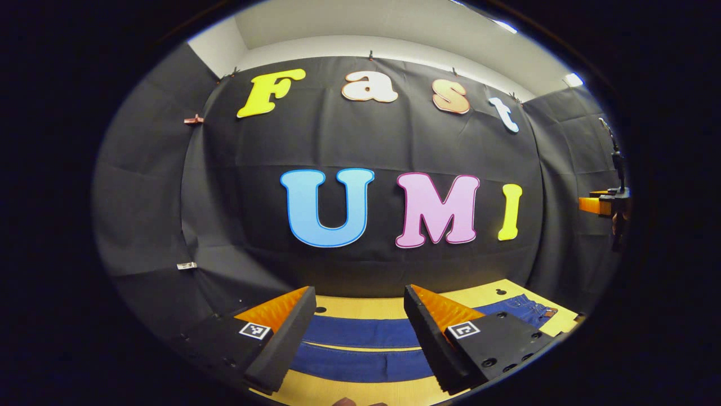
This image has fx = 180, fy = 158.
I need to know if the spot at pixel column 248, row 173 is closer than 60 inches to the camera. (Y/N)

Y

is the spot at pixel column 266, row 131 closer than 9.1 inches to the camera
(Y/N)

N

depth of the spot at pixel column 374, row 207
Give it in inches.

around 25 inches

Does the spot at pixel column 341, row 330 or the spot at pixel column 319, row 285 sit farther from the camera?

the spot at pixel column 319, row 285

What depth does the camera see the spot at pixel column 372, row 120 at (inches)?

around 23 inches

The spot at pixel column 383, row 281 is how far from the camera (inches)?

around 27 inches

